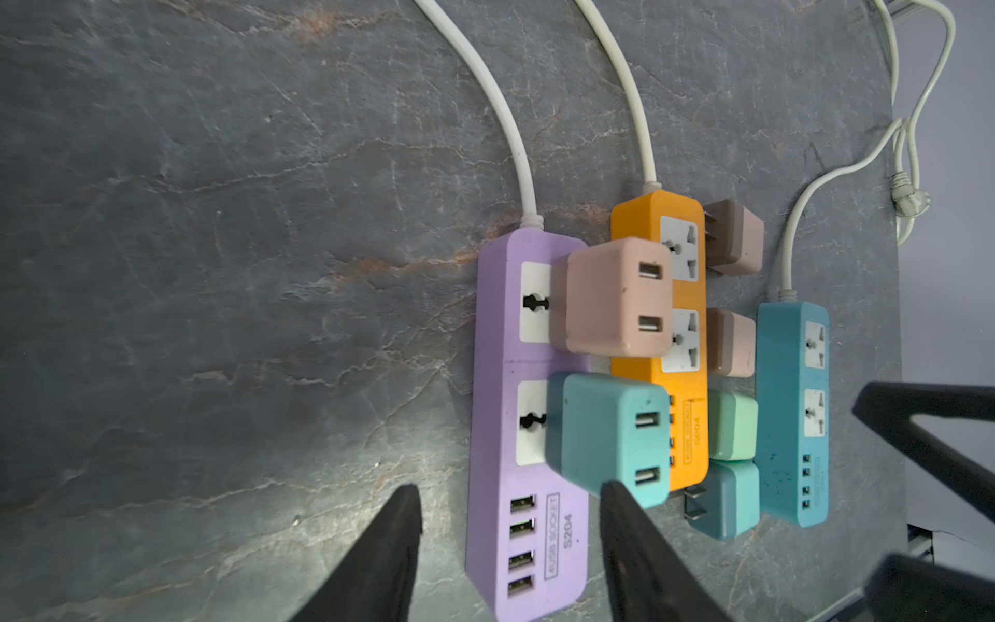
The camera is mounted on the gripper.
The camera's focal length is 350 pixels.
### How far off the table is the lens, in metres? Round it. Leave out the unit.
0.16

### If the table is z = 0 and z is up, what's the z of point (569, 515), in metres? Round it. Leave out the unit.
0.03

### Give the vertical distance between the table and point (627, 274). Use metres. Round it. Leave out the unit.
0.08

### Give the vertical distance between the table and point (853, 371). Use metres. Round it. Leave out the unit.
0.00

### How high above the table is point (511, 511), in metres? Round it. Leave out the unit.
0.03

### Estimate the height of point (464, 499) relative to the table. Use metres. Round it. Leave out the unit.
0.00

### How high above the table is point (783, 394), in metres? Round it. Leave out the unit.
0.02

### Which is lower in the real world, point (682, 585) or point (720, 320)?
point (720, 320)

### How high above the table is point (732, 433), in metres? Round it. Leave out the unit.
0.03

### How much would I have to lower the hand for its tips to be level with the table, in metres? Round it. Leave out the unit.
0.08

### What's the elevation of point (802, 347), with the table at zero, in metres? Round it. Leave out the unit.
0.03

